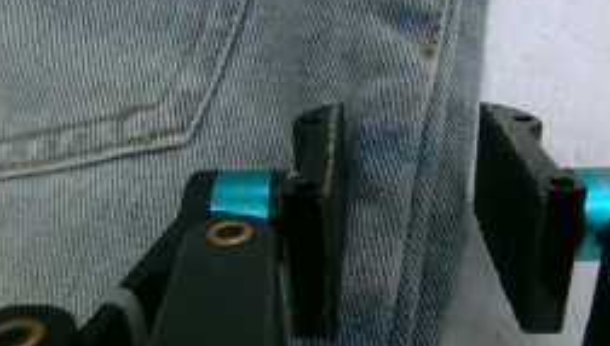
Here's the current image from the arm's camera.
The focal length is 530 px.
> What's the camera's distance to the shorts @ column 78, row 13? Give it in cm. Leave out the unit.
11.8
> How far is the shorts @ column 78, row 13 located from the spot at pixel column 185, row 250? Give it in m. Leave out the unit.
0.073
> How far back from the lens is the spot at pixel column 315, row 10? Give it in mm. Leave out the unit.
109
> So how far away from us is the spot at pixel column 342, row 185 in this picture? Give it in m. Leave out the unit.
0.092
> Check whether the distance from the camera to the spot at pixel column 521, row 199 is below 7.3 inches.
yes
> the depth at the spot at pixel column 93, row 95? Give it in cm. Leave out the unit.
11.3
